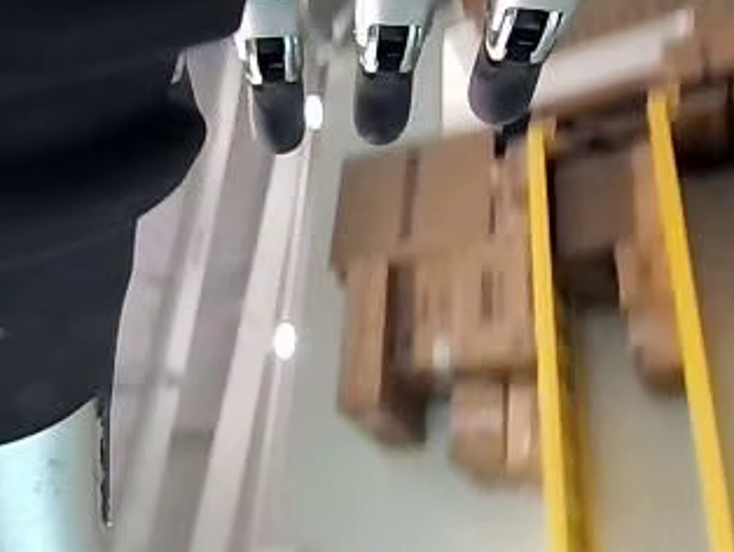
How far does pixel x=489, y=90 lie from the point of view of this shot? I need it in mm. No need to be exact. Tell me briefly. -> The depth of pixel x=489, y=90 is 179 mm.
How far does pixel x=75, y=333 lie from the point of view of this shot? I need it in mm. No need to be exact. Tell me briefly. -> The depth of pixel x=75, y=333 is 74 mm.
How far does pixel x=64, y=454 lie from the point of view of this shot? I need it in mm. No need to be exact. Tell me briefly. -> The depth of pixel x=64, y=454 is 83 mm.
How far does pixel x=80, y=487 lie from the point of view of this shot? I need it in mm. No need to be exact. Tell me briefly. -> The depth of pixel x=80, y=487 is 89 mm.
